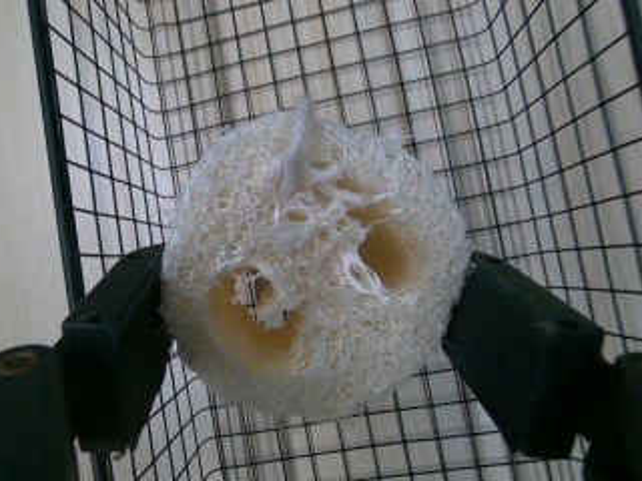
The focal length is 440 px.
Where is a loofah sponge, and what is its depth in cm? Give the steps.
Location: (315, 251)
Edge pixels: (245, 403), (375, 137)
Apparent span = sqrt((375 - 245)^2 + (403 - 137)^2) = 296 px
Actual span ≈ 5.5 cm
Depth = focal length * actual span / apparent span = 440 * 5.5 / 296 = 8.2 cm
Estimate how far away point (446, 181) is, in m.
0.18
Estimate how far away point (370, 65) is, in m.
0.18
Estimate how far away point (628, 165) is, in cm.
16.9
